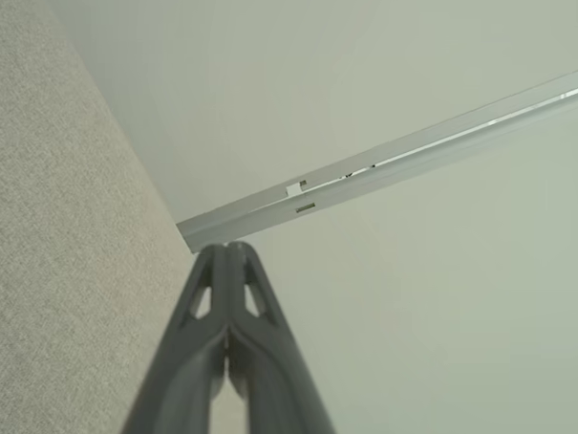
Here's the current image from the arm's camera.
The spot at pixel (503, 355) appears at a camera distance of 98.5 centimetres.
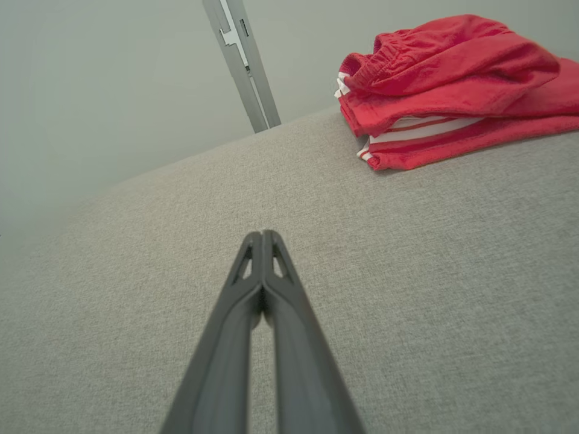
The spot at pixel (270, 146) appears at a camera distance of 40.5 centimetres.
